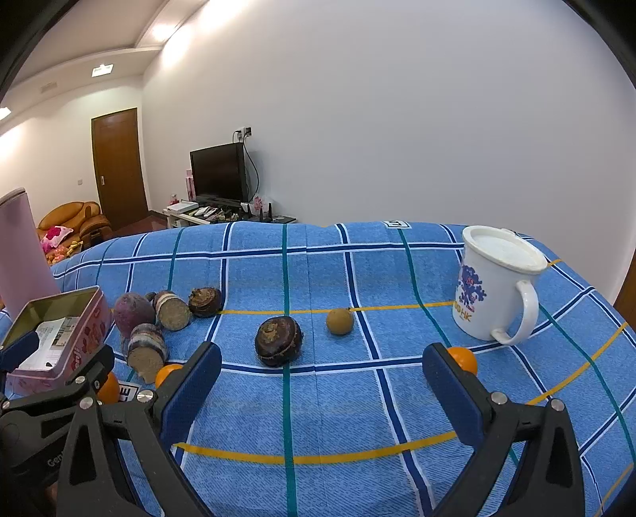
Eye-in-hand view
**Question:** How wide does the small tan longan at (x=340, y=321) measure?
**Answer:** 2.7cm

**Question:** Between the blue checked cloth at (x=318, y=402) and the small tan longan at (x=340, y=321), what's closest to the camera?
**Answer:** The blue checked cloth

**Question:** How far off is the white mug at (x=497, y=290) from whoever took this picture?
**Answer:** 18.3cm

